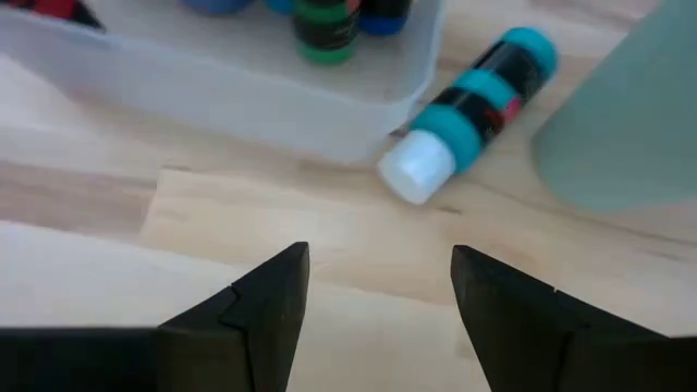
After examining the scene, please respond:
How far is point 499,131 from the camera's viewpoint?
157 millimetres

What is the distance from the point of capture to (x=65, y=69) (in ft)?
0.486

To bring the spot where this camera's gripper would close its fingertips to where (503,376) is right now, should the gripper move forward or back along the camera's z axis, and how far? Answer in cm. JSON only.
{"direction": "back", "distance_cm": 3.2}

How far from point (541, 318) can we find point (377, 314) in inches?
3.86

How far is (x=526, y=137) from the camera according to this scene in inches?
7.28

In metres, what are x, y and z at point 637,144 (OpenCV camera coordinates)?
(0.097, -0.018, 0.117)

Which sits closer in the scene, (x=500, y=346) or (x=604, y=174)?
(x=500, y=346)

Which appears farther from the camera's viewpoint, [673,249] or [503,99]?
[673,249]

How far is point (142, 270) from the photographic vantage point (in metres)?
0.151

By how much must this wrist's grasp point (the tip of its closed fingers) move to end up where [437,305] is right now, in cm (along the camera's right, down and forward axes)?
(3.0, 3.0, 4.9)

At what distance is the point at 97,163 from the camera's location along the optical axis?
0.162m

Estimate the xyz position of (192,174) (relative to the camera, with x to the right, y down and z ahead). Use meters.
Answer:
(-0.073, -0.011, 0.165)

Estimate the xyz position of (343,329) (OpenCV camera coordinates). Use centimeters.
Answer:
(-0.2, 5.7, 15.2)

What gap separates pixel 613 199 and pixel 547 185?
30 mm

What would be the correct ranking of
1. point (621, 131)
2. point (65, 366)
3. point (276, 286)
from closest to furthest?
1. point (65, 366)
2. point (276, 286)
3. point (621, 131)

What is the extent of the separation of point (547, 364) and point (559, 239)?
12.8cm

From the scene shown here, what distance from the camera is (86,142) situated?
164 millimetres

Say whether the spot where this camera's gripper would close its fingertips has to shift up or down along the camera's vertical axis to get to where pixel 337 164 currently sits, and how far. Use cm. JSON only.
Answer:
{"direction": "up", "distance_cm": 3.5}

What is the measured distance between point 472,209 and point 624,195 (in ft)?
0.196

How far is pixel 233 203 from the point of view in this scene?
0.534 feet

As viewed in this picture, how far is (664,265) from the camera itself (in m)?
0.172

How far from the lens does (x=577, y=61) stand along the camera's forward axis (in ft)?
0.659

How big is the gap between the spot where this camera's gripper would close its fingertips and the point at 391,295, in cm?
5.5

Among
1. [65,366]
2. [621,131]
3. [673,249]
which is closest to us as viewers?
[65,366]

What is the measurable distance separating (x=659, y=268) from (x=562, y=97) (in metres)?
0.099

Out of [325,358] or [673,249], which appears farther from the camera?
[673,249]

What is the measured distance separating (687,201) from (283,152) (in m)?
0.209
